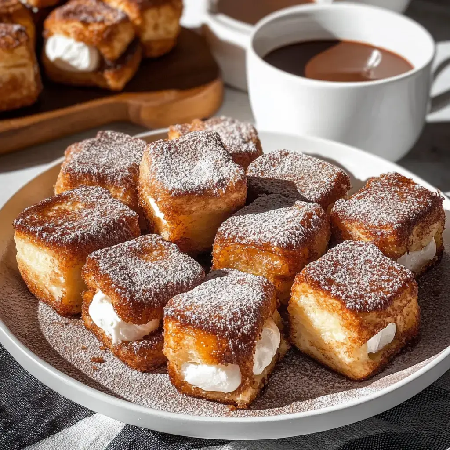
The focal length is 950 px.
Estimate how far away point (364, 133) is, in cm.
52.9
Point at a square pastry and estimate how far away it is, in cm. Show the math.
Location: (223, 337)
Edges: (205, 398), (243, 273)
Size in pixels = sqrt((243 - 205)^2 + (398 - 273)^2) = 131 px
Actual size ≈ 5.1 cm
Distance from the camera = focal length * actual size / size in pixels = 950 * 5.1 / 131 = 37.0 cm
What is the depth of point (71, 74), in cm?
58.4
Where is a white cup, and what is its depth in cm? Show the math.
Location: (342, 101)
Edges: (246, 59), (429, 96)
Size in pixels = sqrt((429 - 246)^2 + (96 - 59)^2) = 187 px
Actual size ≈ 10.4 cm
Distance from the camera = focal length * actual size / size in pixels = 950 * 10.4 / 187 = 52.8 cm
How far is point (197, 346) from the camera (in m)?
0.36
